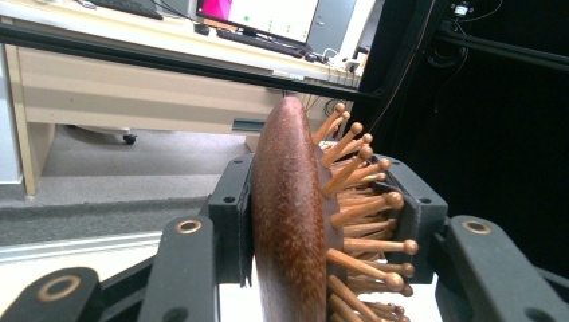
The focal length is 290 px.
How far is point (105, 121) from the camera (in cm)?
117.3
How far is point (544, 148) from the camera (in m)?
0.997
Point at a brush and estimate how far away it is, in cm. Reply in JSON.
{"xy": [337, 255], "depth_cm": 7.9}
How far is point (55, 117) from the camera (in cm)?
108.9
